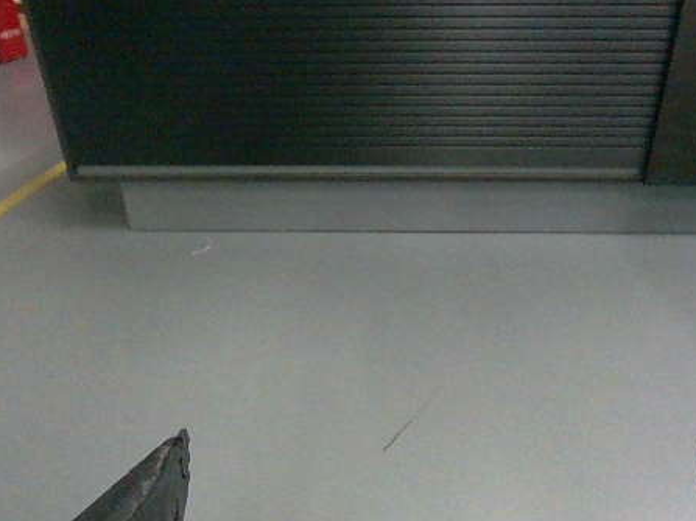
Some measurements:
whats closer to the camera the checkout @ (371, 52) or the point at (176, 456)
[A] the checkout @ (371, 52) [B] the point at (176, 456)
B
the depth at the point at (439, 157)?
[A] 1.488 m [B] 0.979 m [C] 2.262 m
A
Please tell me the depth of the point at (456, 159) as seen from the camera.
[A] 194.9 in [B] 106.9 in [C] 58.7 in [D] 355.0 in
C
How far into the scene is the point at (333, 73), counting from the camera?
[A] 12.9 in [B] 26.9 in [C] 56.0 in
C
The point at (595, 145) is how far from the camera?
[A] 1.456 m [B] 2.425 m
A
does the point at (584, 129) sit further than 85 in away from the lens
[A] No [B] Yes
A
